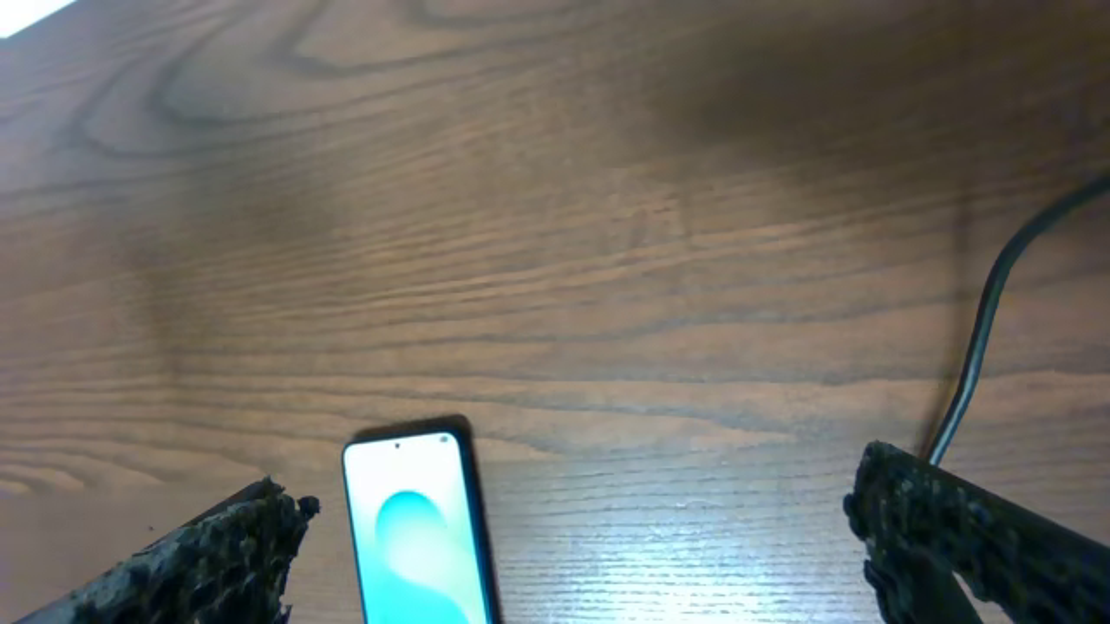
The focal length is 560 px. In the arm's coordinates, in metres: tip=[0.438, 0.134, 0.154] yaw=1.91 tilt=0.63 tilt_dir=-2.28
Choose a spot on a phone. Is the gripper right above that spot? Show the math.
Phone: at (410, 467)
Where the gripper would land: (680, 428)
Gap right in the image ≈ -0.135 m
Gap up in the image ≈ -0.024 m
Image right, in the arm's axes = (cos(yaw), sin(yaw)) = (cos(1.91), sin(1.91)) = (-0.333, 0.943)
Image up, in the arm's axes = (-sin(yaw), cos(yaw)) = (-0.943, -0.333)
Move = gap right · image right + gap up · image up = -0.135 · (-0.333, 0.943) + (-0.024) · (-0.943, -0.333) = (0.068, -0.119) m
New position = tip + move = (0.438, 0.134) + (0.068, -0.119) = (0.506, 0.015) m
Distance to move = √(0.068² + (-0.119)²) = 0.137 m
Lined up (within 0.02 m)? 0.137 ≥ 0.02, so no
